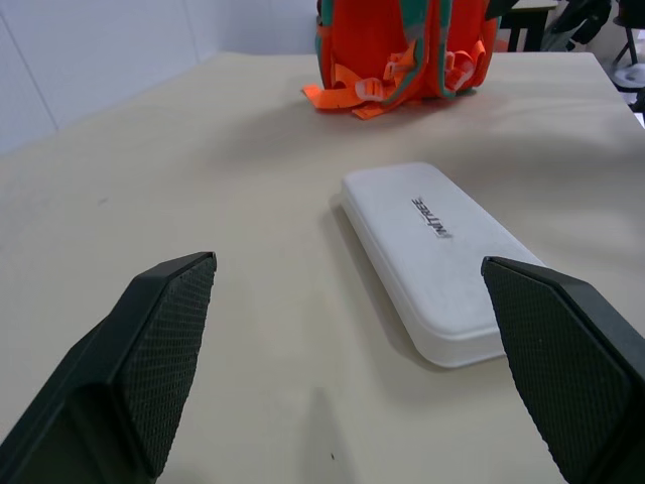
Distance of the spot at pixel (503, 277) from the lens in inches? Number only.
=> 3.7
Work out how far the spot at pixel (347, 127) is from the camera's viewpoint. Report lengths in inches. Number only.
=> 18.5
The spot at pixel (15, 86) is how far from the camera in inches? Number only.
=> 19.4
